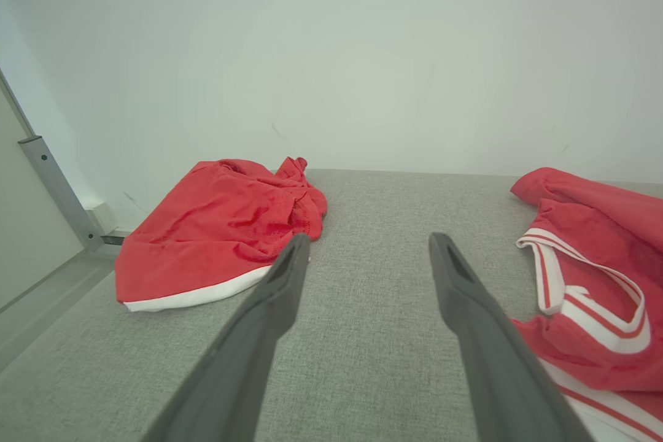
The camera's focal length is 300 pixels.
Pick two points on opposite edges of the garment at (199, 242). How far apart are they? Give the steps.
True size ≈ 25.6 cm
Endpoints: (118, 301), (305, 166)
Size in the image = √((305 − 118)² + (301 − 166)²) = 231 px
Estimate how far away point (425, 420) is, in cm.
17.1
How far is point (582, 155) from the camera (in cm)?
56.0
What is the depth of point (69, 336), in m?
0.237
